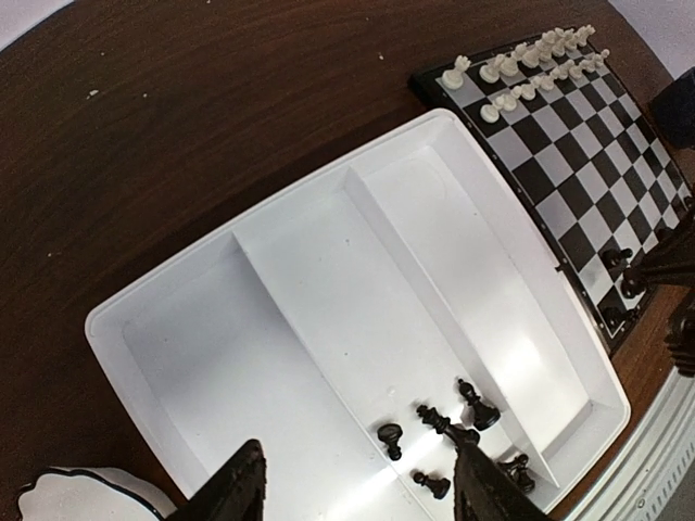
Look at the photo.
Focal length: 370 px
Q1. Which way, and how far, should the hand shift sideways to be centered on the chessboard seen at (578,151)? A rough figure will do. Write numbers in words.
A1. Right by twenty centimetres.

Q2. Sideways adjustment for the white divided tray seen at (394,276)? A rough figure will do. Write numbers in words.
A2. Right by two centimetres.

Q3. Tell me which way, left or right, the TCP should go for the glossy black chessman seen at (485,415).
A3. Right.

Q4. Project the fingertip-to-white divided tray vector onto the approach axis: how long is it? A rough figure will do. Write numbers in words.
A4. Fifteen centimetres.

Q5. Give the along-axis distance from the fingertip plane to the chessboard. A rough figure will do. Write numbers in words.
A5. Twenty-four centimetres.

